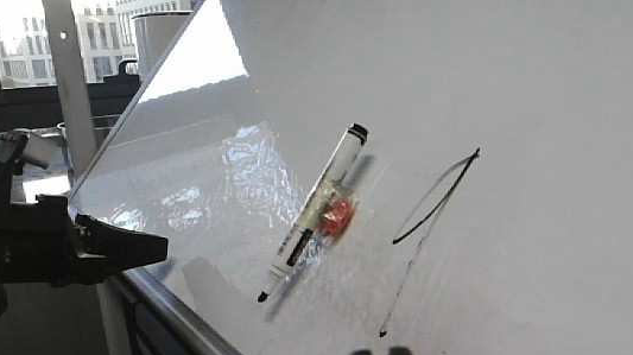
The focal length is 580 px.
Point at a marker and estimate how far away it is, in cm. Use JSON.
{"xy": [348, 147], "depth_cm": 40.0}
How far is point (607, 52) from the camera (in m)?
0.32
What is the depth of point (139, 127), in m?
0.84
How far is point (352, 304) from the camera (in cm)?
36.0
